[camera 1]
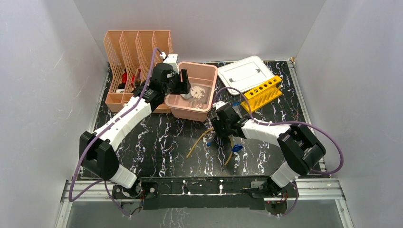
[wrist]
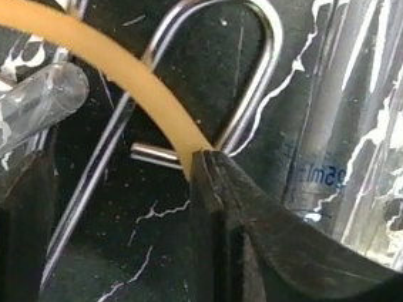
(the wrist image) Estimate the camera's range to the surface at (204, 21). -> 14.6 cm.
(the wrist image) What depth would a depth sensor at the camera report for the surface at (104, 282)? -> 17.2 cm.
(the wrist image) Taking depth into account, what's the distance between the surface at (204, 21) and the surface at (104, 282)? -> 7.7 cm.
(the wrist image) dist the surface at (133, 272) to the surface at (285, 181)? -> 4.8 cm.
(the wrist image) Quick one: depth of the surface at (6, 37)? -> 14.8 cm.
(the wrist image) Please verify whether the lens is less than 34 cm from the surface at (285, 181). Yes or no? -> Yes.
